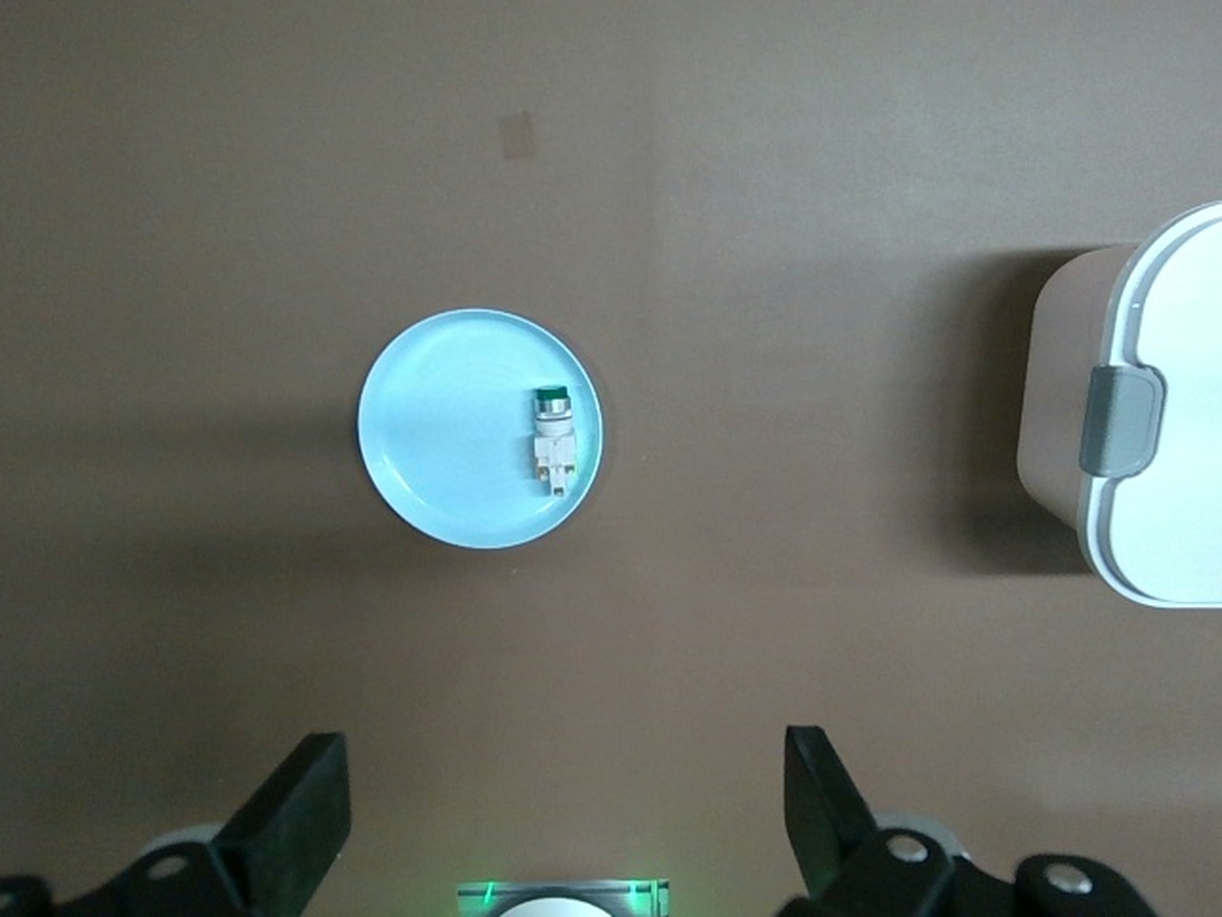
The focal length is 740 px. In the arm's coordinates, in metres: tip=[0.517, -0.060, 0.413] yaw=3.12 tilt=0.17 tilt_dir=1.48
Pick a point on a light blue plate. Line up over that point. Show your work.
Light blue plate: pixel (447, 400)
Where the gripper would land: (609, 405)
Gap right in the picture ≈ -0.124 m
Gap up in the picture ≈ 0.007 m
Picture right, in the arm's axes = (cos(yaw), sin(yaw)) = (cos(3.12), sin(3.12)) = (-1.000, 0.022)
Picture up, in the arm's axes = (-sin(yaw), cos(yaw)) = (-0.022, -1.000)
Move = gap right · picture right + gap up · picture up = -0.124 · (-1.000, 0.022) + 0.007 · (-0.022, -1.000) = (0.124, -0.010) m
Goal = tip + move = (0.517, -0.060) + (0.124, -0.010) = (0.641, -0.070) m
Length of the move = √(0.124² + (-0.010)²) = 0.124 m
Lined up before the move (within 0.02 m)? 0.124 ≥ 0.02, so no
